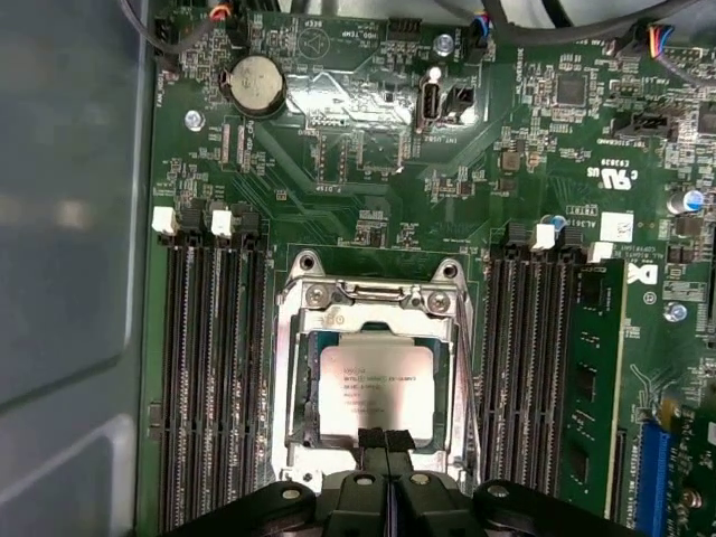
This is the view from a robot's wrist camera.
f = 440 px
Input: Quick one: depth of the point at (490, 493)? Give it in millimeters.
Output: About 105 mm
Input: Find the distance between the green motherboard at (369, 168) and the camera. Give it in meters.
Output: About 0.173 m
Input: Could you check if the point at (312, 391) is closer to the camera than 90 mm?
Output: Nope
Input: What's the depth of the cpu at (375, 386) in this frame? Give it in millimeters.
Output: About 166 mm
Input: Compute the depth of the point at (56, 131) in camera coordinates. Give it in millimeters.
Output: About 120 mm
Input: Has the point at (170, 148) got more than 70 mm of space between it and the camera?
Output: Yep
